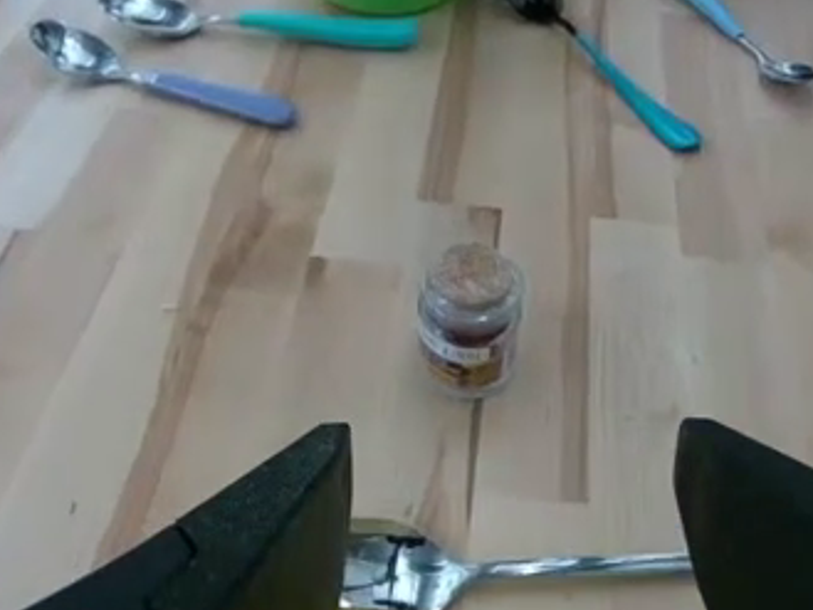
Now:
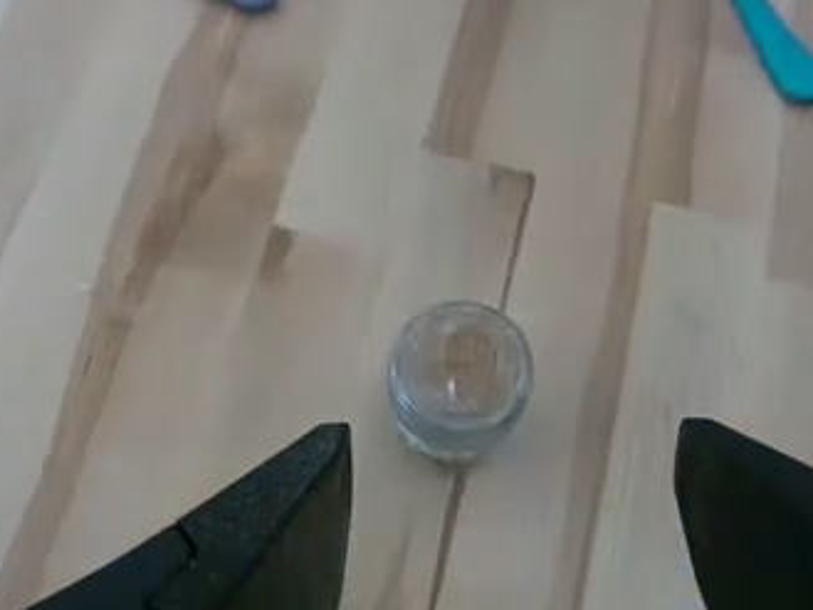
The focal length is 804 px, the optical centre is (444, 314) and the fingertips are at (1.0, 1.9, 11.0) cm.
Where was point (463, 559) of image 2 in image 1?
[488, 454]
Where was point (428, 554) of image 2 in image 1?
[461, 455]
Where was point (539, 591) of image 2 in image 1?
[551, 470]
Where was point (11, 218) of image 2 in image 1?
[108, 269]
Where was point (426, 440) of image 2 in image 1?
[448, 382]
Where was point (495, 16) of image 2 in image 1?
[456, 118]
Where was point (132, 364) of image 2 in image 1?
[212, 354]
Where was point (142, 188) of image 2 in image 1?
[208, 242]
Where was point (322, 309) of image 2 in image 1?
[355, 306]
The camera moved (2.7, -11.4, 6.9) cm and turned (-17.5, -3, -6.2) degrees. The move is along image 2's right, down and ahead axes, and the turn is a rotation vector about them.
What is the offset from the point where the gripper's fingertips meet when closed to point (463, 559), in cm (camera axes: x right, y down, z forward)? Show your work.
In image 1: (488, 454)
Lens distortion: small
Corrected for the turn = (488, 454) rotated by (17.5, 3, 6.2) degrees = (528, 213)
Shift in y = 213 - 559 = -346 px
Pixels from centre = 213 - 314 = -101 px
Depth = (focal length * move down - pixels from centre * move ahead) / shift = (804 * (-11.4) - (-101) * 6.9) / (-346) = (-9165.6 - (-696.9)) / (-346) = -8468.7 / (-346) = 24.5 cm
Right of the camera = (x - centre x) * depth / focal length = (463 - 444) * 24.5 / 804 = 0.6 cm
Down from the camera = (y - centre y) * depth / focal length = (559 - 314) * 24.5 / 804 = 7.5 cm
From the fingertips = (right, down, depth) - fingertips = (0.6, 7.5, 24.5) - (1.0, 1.9, 11.0) = (-0.4, 5.6, 13.5) cm
Between the fingers? no
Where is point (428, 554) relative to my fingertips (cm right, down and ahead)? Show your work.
In image 1: (461, 455)
Lens distortion: small
Corrected for the turn = (461, 455) rotated by (17.5, 3, 6.2) degrees = (501, 211)
Shift in y = 211 - 554 = -343 px
Pixels from centre = 211 - 314 = -103 px
Depth = (focal length * move down - pixels from centre * move ahead) / shift = (804 * (-11.4) - (-103) * 6.9) / (-343) = (-9165.6 - (-710.7)) / (-343) = -8454.9 / (-343) = 24.6 cm
Right of the camera = (x - centre x) * depth / focal length = (428 - 444) * 24.6 / 804 = -0.5 cm
Down from the camera = (y - centre y) * depth / focal length = (554 - 314) * 24.6 / 804 = 7.3 cm
From the fingertips = (right, down, depth) - fingertips = (-0.5, 7.3, 24.6) - (1.0, 1.9, 11.0) = (-1.5, 5.4, 13.6) cm
Between the fingers? no
